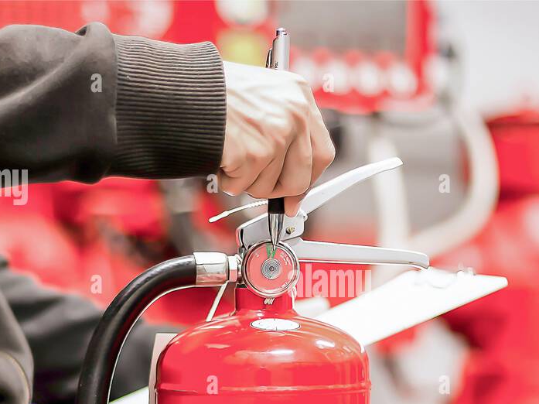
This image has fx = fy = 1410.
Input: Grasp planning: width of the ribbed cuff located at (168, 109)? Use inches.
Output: About 3 in
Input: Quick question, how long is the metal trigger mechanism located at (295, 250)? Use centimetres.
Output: About 13 cm
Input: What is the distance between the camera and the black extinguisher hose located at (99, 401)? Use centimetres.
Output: About 97 cm
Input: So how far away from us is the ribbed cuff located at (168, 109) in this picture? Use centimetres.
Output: About 89 cm
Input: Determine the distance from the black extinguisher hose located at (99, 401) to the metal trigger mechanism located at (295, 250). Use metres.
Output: About 0.17 m
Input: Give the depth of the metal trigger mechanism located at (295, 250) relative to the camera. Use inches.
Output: About 38 in
